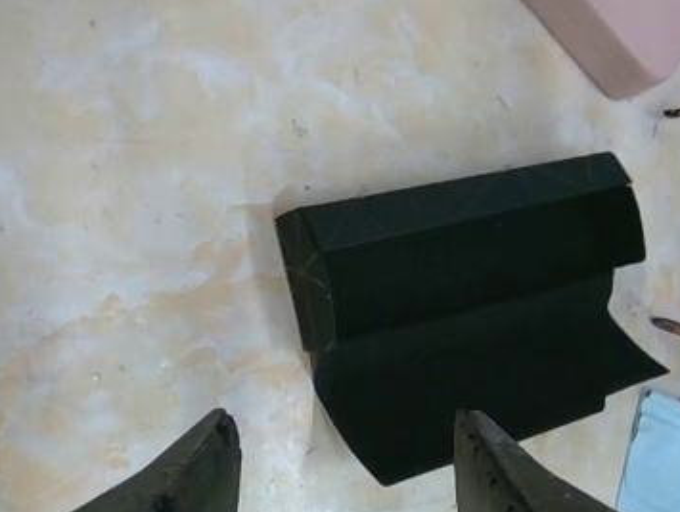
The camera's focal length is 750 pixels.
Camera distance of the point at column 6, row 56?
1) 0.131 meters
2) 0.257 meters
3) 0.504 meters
2

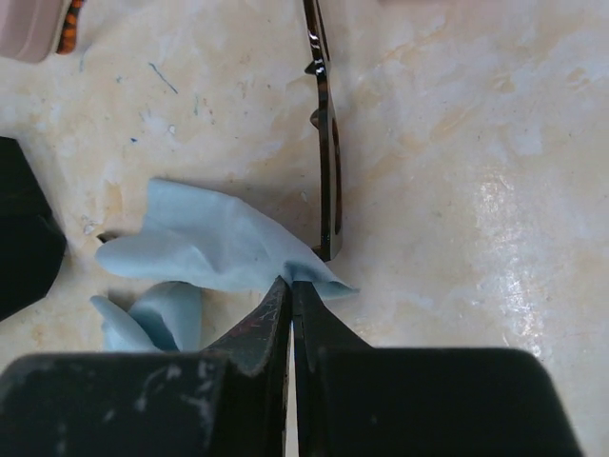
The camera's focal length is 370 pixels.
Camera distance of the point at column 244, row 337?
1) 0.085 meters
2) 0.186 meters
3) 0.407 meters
1

